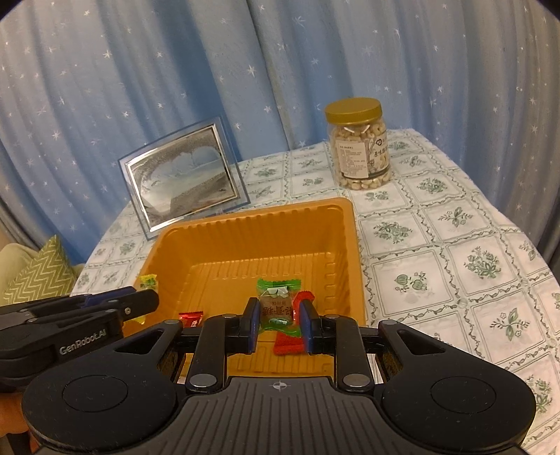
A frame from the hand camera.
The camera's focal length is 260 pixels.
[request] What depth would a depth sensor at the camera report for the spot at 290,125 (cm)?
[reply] 60.8 centimetres
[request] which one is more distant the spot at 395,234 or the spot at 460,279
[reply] The spot at 395,234
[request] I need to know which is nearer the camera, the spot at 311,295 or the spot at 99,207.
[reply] The spot at 311,295
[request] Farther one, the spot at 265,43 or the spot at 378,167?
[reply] The spot at 265,43
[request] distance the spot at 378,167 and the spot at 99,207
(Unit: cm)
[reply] 90.9 centimetres
